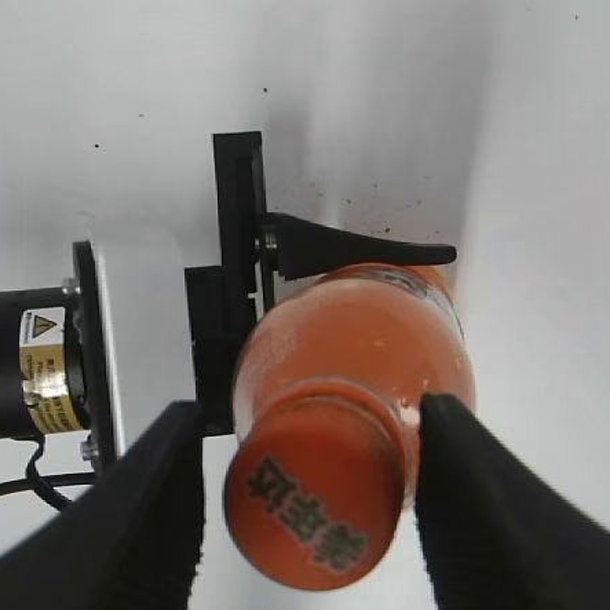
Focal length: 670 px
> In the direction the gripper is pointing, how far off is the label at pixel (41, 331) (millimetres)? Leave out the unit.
104
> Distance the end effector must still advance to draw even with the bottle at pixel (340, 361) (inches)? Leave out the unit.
0.5
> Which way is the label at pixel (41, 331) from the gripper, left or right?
left
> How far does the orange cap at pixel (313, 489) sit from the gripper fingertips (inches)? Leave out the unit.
0.9
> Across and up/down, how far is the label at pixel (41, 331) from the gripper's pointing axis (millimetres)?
left by 88 / down by 28
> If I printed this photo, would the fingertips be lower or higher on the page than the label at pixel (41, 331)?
lower
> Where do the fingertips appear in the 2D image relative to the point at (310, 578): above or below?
above
